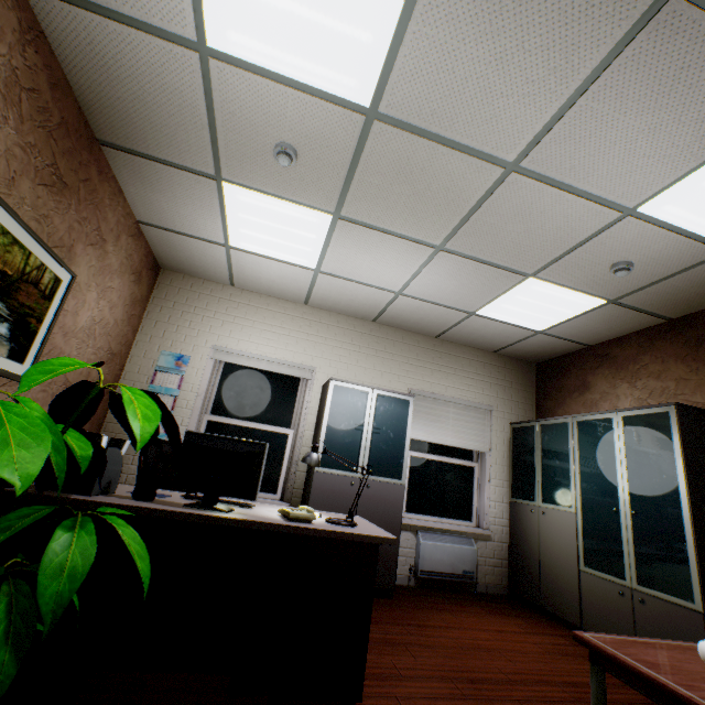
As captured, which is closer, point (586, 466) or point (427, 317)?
point (586, 466)

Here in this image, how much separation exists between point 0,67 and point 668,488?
5.38m

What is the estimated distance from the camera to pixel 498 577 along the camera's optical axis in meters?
4.62

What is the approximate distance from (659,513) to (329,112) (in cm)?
413

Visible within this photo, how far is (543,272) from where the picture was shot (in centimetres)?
342

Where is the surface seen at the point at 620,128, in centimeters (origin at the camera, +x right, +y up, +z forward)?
(154, 129, 203)

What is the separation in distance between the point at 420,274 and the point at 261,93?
2.20 m

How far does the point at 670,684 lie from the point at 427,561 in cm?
300

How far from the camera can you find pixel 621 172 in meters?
2.29

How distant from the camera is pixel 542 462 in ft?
14.5

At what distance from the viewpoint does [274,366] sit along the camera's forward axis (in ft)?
15.0

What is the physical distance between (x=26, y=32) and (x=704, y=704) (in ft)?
14.9

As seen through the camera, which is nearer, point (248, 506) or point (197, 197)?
point (248, 506)

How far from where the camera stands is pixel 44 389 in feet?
9.05

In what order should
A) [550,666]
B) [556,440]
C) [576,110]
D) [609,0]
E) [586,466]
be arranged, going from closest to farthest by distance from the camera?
[609,0] → [576,110] → [550,666] → [586,466] → [556,440]

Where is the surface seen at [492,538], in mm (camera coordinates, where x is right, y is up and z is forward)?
(1894, -2503, 4754)

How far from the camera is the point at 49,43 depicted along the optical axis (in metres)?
2.06

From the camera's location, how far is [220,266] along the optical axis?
4258mm

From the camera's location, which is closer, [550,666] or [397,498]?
[550,666]

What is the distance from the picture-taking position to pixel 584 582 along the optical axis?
356 centimetres

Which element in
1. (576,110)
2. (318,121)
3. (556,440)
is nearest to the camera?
(576,110)

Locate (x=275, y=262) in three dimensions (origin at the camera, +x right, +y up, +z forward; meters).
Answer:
(-0.87, 1.02, 3.99)

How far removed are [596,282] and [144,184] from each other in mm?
4288
